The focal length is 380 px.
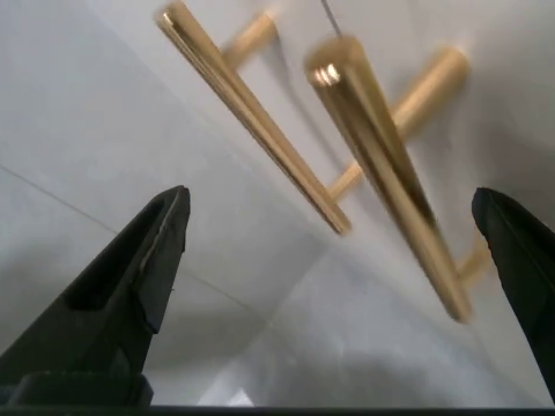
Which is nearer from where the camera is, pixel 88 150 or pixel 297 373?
pixel 88 150

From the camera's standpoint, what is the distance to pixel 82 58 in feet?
1.595

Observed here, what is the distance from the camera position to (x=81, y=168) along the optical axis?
550 millimetres

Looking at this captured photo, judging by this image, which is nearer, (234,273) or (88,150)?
(88,150)

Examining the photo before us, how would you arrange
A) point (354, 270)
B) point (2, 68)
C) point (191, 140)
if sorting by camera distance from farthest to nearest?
point (354, 270)
point (191, 140)
point (2, 68)

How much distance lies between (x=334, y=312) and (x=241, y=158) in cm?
40.0

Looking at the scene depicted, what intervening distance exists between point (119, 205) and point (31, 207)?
112mm

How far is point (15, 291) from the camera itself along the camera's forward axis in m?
0.589

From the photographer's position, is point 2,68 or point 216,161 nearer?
point 2,68

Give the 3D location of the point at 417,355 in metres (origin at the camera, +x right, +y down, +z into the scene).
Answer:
(0.264, 0.278, 0.693)

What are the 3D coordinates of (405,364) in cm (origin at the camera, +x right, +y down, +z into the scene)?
(24.1, 29.7, 69.7)

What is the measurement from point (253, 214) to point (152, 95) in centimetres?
29.4

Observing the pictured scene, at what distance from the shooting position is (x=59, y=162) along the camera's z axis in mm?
532

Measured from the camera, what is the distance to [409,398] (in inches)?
26.37

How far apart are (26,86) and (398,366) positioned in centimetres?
73.4

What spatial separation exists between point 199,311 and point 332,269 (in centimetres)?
30.7

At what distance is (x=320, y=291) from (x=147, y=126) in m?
0.519

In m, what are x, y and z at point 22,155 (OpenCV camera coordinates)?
(-0.328, -0.068, 0.507)

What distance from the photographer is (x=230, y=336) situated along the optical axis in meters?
0.881

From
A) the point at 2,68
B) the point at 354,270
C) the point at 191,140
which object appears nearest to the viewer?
the point at 2,68

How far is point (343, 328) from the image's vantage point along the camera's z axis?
0.794 meters

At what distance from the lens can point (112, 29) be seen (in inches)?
19.10

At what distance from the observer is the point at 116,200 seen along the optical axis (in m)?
0.599
